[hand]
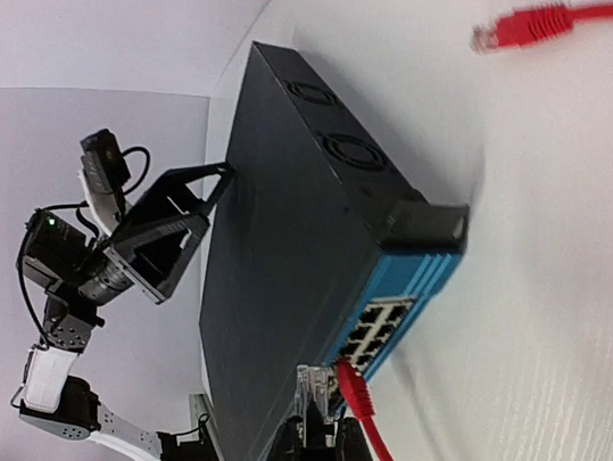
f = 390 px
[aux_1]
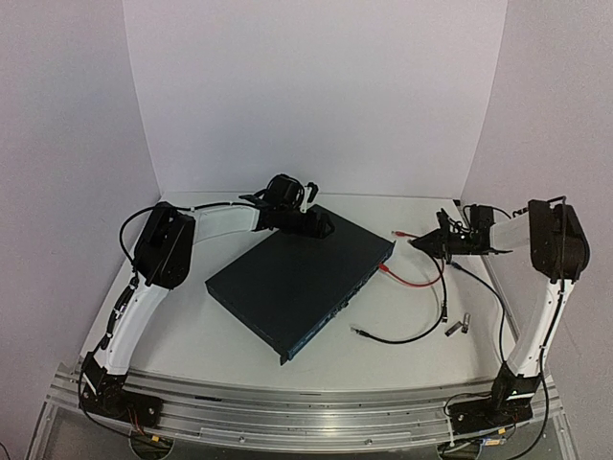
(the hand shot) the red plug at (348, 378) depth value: 7.1 inches.
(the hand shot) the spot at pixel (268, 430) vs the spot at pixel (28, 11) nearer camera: The spot at pixel (268, 430).
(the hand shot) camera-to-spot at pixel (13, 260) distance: 28.5 inches.
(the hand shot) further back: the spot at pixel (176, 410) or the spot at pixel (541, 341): The spot at pixel (176, 410).
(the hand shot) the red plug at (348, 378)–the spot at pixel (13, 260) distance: 34.7 inches.
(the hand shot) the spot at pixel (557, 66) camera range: 4.4 inches.
